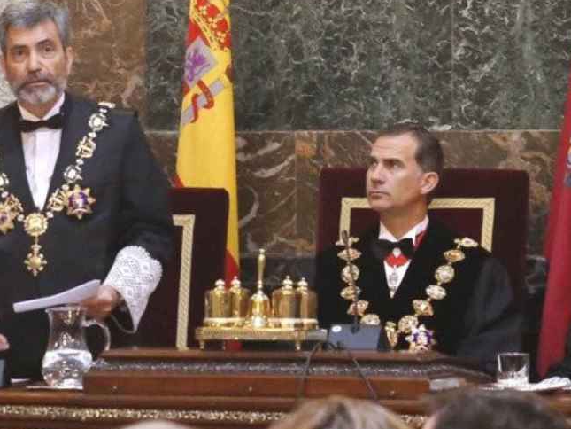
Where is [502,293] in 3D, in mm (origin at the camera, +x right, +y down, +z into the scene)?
(731, 267, 13078)

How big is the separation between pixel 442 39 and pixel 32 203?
3.62 m

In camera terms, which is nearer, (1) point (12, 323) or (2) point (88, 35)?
(1) point (12, 323)

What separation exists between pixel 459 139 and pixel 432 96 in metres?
0.21

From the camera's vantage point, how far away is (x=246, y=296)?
1057cm

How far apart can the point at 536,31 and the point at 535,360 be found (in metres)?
1.39

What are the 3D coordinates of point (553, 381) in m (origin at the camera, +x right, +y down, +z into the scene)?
(0.73, 0.46, 10.63)

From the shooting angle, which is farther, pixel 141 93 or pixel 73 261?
pixel 141 93

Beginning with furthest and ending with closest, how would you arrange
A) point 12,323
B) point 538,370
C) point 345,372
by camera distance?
1. point 538,370
2. point 12,323
3. point 345,372

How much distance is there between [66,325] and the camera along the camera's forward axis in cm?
1023

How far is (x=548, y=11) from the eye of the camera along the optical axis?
14.8 m

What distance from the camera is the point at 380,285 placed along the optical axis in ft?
43.4

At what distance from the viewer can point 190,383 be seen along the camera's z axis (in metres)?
9.80

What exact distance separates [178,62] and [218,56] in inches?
25.9

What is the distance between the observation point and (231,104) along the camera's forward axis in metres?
14.7

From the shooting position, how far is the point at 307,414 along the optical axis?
5435 millimetres

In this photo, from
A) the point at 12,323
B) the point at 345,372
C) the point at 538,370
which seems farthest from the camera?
the point at 538,370

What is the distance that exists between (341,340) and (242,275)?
4805mm

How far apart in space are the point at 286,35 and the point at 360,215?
171 cm

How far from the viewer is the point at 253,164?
15190 mm

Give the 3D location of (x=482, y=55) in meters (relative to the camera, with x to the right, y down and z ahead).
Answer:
(0.76, -0.61, 14.96)

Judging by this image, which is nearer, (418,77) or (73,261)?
(73,261)

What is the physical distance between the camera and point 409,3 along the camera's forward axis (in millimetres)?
15039
